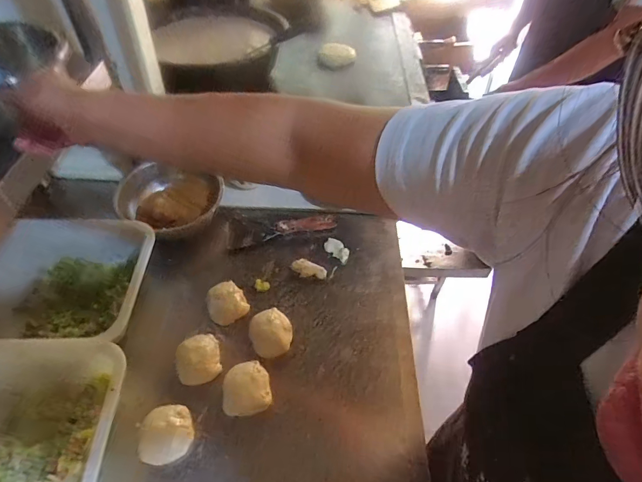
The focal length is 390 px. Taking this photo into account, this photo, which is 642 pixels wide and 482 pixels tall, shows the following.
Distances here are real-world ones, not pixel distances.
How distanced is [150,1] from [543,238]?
1.576 m

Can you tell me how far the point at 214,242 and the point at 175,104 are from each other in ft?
1.411

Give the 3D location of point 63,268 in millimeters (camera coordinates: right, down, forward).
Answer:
(-484, 51, 737)

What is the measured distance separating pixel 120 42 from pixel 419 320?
1.431 m

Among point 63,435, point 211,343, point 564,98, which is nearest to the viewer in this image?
point 564,98

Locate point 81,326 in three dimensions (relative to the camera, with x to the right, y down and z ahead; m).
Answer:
(-0.379, 0.135, 0.620)

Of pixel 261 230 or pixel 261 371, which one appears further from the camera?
pixel 261 230

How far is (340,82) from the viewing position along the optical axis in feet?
3.461

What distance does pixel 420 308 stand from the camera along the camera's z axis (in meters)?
1.692

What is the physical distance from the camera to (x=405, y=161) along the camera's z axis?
284 mm

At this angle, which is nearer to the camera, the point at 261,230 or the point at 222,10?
the point at 261,230

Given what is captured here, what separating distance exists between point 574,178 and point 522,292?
0.100 metres

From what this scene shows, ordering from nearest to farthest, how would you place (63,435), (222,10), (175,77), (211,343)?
(63,435) → (211,343) → (175,77) → (222,10)

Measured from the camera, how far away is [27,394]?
569 mm

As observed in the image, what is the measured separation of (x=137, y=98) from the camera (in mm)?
404

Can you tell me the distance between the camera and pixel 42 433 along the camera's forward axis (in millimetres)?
546

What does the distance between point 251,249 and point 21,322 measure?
412mm

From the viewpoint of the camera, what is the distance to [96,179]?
0.939 meters

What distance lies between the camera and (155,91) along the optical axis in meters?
0.849

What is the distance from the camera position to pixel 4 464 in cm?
50.5

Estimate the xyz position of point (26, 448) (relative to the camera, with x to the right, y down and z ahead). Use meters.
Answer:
(-0.396, 0.279, 0.527)

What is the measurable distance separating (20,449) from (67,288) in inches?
11.61

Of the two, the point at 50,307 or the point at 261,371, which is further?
the point at 50,307
